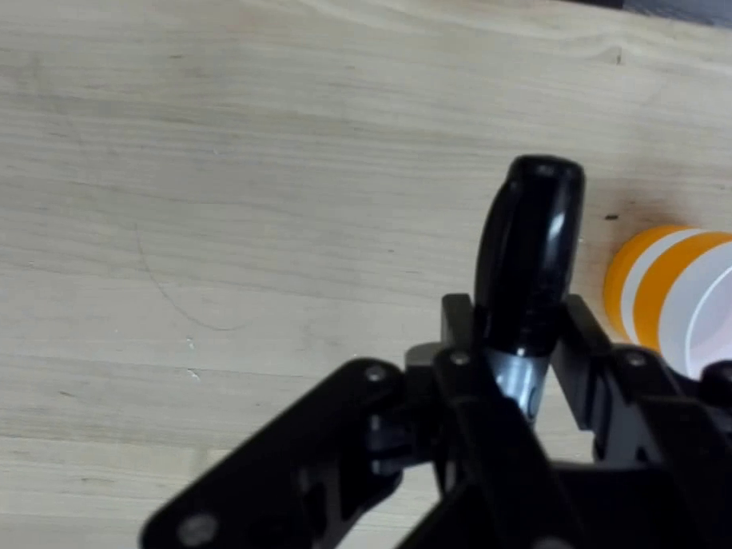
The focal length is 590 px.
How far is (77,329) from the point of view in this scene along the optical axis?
0.288 m

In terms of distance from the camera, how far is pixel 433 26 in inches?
10.38

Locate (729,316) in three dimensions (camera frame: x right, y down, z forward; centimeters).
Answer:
(18.4, 2.1, 28.5)

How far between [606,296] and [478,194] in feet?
0.276

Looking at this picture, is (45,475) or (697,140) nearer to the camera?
(697,140)

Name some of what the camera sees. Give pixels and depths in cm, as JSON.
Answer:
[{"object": "marker", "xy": [530, 258], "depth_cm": 14.2}]

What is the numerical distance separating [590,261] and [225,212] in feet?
0.593

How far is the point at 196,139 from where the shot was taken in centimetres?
27.1

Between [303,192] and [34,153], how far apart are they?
11.7cm

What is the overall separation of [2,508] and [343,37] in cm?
28.3

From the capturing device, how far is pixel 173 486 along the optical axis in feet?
1.008

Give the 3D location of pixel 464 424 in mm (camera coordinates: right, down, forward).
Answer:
(16, 25, 96)

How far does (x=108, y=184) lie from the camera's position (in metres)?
0.273

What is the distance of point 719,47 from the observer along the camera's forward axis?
0.884 ft

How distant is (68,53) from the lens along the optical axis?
26.1 cm

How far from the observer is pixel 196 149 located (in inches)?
10.70

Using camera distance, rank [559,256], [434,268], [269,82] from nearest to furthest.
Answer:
[559,256] → [269,82] → [434,268]

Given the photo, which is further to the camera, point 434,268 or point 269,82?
point 434,268
